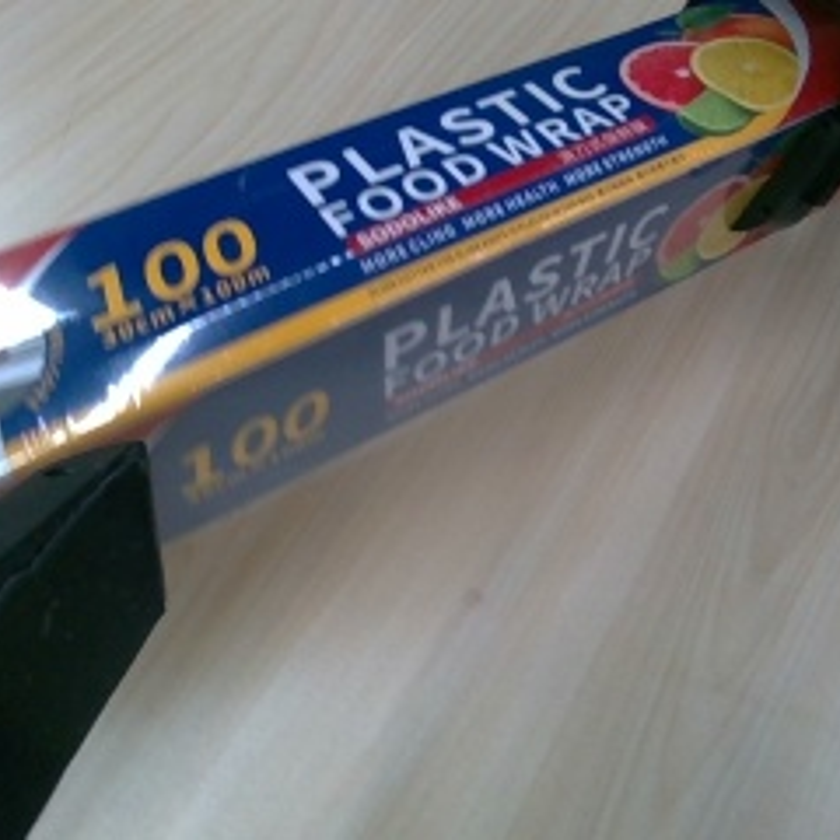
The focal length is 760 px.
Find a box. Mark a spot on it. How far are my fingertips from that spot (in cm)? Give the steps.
Where the fingertips would meet: at (502, 470), depth ≈ 11.4 cm
Box: at (239, 323), depth ≈ 15.2 cm
Ahead = object depth - fingertip depth = 15.2 - 11.4 = 3.8 cm
Right of the fingertips ≈ -4.9 cm
Down from the fingertips ≈ -2.7 cm
Total distance = √(ahead² + right² + down²) = √(3.8² + (-4.9)² + (-2.7)²) = 6.8 cm
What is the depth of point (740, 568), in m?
0.26
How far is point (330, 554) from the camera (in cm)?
24.7
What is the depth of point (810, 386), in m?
0.30
